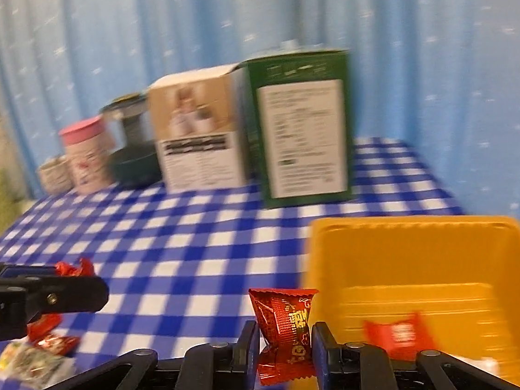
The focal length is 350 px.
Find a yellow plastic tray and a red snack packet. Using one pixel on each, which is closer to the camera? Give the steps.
Yellow plastic tray: at (490, 295), depth ≈ 29.7 cm
Red snack packet: at (282, 310), depth ≈ 13.8 cm
Depths: 13.8 < 29.7
Closer to the camera: red snack packet
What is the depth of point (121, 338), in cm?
30.4
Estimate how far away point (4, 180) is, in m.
0.957
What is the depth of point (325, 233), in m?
0.310
